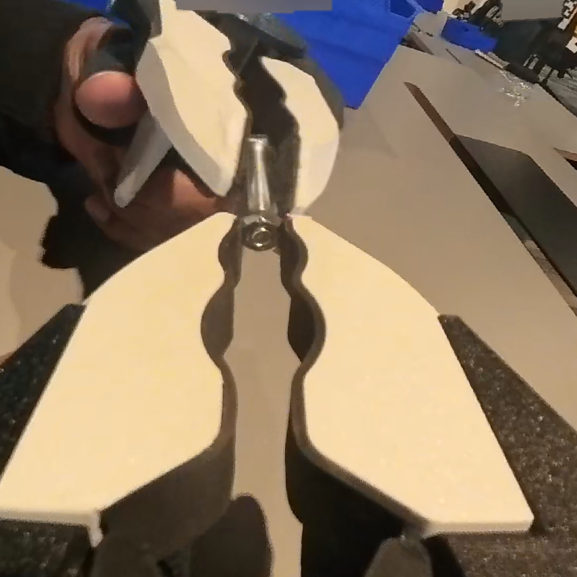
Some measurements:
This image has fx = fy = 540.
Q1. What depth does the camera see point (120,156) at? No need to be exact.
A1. 9 inches

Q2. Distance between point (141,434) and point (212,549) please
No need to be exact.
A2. 5 inches

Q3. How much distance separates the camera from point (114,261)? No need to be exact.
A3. 10 inches

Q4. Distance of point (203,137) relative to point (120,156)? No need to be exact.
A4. 4 inches

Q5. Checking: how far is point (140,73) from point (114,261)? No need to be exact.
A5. 5 inches

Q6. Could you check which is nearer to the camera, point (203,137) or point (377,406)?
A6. point (377,406)

